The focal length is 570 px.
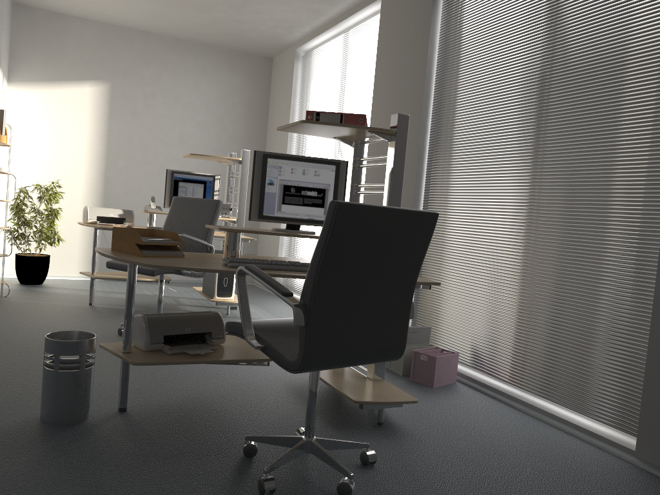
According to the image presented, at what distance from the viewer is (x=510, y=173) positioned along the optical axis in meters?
3.53

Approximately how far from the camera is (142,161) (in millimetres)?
6903

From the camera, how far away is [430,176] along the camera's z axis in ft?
14.1

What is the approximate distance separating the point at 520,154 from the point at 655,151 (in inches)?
34.5

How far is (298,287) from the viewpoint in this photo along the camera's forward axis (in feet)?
21.2

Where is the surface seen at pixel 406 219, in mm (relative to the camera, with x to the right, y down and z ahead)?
(266, -98, 1994)

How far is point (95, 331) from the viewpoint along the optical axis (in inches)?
165

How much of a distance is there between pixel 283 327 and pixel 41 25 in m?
5.77

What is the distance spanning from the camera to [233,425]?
8.63 ft

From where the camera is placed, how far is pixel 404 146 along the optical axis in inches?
119

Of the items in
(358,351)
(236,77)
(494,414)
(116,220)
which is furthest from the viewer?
(236,77)

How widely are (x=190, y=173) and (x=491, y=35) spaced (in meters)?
3.09

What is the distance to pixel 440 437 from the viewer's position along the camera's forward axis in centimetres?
271

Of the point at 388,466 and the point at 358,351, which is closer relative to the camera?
the point at 358,351

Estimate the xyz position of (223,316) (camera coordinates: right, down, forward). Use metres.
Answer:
(-0.98, 0.63, 5.23)

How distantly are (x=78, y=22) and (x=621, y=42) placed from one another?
5824 millimetres

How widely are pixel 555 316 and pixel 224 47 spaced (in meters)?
5.59

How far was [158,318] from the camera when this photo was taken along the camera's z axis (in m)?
2.76

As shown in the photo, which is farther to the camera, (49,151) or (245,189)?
(49,151)

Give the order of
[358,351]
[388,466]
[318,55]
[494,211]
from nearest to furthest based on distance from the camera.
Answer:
[358,351], [388,466], [494,211], [318,55]

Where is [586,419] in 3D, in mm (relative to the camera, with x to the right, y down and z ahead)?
(1348, 904, 3008)

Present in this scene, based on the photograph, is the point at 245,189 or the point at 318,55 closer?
the point at 245,189

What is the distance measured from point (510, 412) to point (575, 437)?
1.27 feet
